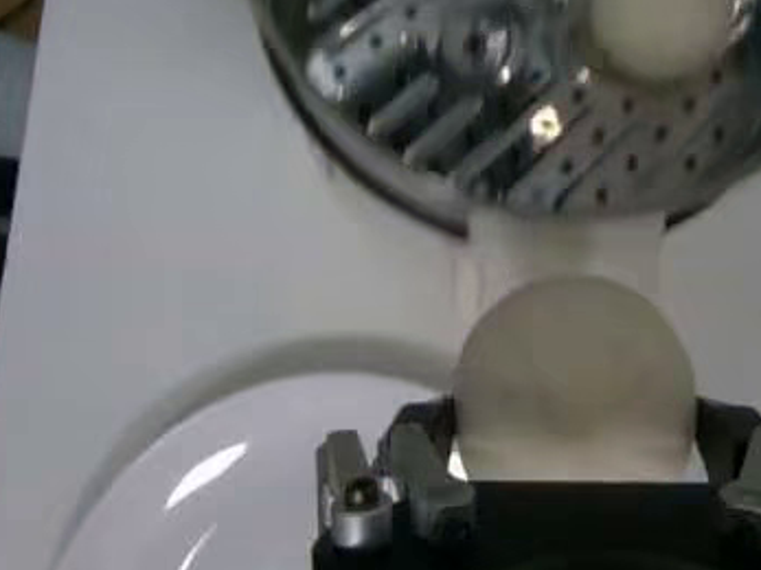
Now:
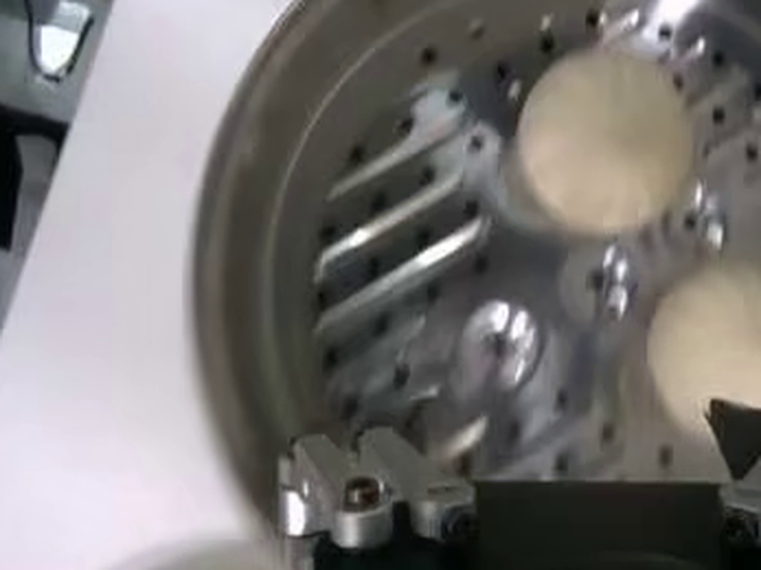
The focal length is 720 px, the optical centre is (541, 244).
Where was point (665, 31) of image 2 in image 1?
out of view
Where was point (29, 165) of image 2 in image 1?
out of view
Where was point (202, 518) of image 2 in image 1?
[239, 340]
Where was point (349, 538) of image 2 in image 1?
on the gripper
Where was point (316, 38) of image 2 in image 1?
out of view
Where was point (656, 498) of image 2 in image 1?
on the gripper
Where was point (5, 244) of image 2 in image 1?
out of view
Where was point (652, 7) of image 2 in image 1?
out of view
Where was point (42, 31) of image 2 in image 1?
out of view
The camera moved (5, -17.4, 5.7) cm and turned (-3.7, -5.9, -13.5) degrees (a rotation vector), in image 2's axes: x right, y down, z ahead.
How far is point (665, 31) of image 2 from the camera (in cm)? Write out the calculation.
In image 1: out of view, so can't triangulate
Depth by eye ≈ 33.4 cm
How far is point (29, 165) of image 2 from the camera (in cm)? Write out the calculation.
In image 1: out of view, so can't triangulate
Depth by eye ≈ 88.9 cm
